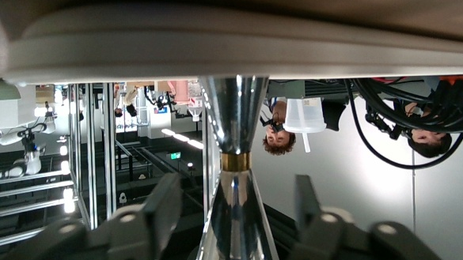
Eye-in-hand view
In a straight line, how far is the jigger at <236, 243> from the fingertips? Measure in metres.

About 0.057 m

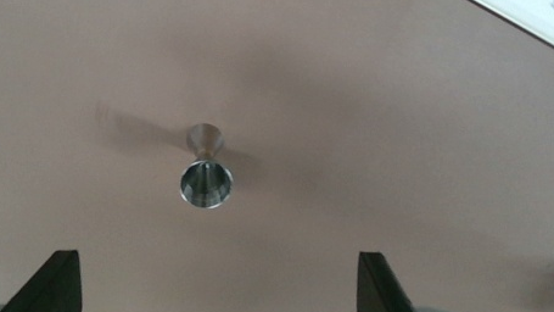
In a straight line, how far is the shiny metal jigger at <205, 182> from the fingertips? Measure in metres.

About 0.282 m

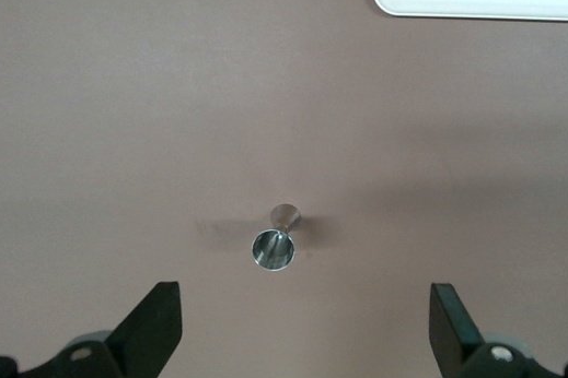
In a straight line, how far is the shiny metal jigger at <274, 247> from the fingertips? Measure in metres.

About 0.329 m

